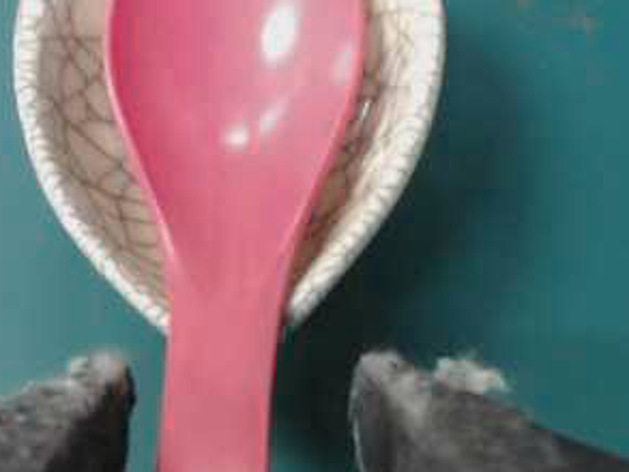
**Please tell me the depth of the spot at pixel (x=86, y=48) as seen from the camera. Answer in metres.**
approx. 0.218 metres

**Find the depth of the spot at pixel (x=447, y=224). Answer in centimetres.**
approx. 22.0 centimetres

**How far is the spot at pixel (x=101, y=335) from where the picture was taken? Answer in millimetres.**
approx. 207 millimetres

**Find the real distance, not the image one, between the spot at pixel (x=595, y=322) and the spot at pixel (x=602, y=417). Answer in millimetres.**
approx. 16 millimetres

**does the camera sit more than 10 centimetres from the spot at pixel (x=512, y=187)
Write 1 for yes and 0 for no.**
1

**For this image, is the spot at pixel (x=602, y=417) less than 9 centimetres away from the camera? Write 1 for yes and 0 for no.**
0

